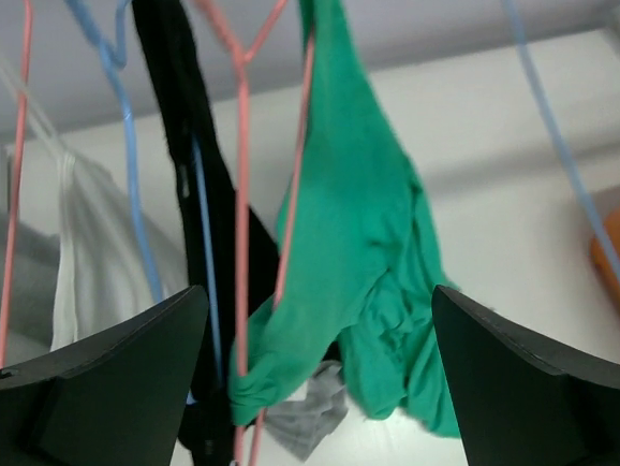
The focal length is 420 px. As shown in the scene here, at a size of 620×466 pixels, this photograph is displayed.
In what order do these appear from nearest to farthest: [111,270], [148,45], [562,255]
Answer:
[148,45] < [111,270] < [562,255]

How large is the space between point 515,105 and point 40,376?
72.9cm

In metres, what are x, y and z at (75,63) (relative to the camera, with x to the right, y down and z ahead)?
(-0.318, -0.229, 0.582)

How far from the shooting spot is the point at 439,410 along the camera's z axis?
1.553 feet

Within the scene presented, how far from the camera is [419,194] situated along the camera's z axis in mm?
465

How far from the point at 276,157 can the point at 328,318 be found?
35.3 cm

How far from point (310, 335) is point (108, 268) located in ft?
0.76

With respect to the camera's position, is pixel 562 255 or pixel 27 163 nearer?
pixel 562 255

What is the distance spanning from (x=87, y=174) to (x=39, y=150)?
1.229 feet

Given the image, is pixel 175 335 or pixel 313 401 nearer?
pixel 175 335

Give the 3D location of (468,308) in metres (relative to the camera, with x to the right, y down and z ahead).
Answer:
(0.044, 0.021, 0.115)

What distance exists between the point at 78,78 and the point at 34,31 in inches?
3.15

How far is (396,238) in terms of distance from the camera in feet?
1.58

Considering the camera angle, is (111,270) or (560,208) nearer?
(111,270)

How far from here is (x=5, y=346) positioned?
31.0 centimetres

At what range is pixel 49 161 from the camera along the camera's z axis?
2.092 feet

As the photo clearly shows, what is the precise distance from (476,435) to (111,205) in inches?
14.57

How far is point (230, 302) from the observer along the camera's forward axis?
0.860 feet

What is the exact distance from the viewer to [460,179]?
61.0 cm

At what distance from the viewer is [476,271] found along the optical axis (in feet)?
1.83

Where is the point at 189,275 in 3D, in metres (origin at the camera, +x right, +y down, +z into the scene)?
(-0.072, 0.025, 0.254)

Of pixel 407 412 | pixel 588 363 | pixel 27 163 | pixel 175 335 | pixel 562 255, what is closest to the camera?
pixel 588 363

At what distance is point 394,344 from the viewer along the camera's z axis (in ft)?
1.55
